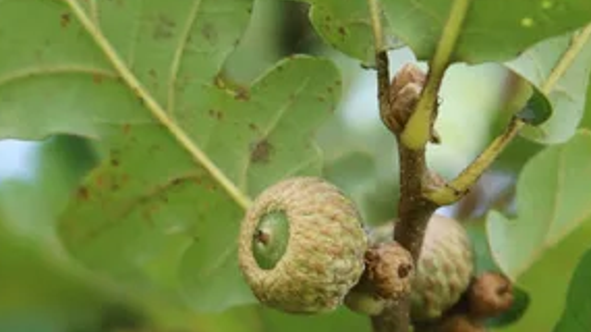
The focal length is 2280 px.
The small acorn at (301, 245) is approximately 1.5 cm in width.
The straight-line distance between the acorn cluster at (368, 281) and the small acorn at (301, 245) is 1.0 cm.
